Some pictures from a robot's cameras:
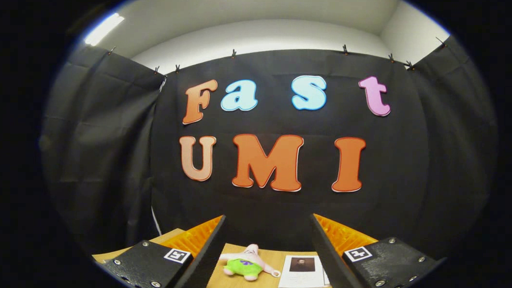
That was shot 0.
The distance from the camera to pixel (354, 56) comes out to 77.7 centimetres.
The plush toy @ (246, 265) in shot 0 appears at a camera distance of 41.3 centimetres.
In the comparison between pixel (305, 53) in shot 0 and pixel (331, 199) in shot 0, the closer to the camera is pixel (331, 199) in shot 0.
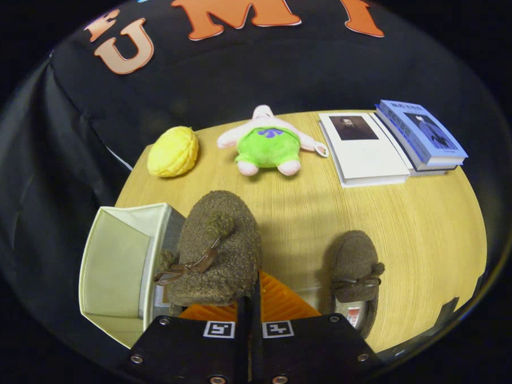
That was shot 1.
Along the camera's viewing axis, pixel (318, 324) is 5.7 centimetres out.
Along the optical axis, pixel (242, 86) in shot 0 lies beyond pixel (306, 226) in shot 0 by 26.9 centimetres.
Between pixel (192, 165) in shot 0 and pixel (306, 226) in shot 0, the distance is 81.5 centimetres.
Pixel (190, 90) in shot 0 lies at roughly 111.6 centimetres from the camera.
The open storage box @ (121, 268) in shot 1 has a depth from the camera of 26.7 centimetres.
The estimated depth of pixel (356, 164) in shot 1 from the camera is 35.6 centimetres.
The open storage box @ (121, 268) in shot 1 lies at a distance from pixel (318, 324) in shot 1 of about 38.2 centimetres.
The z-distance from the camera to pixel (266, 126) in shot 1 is 37.5 centimetres.
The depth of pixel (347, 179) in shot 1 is 34.6 centimetres.
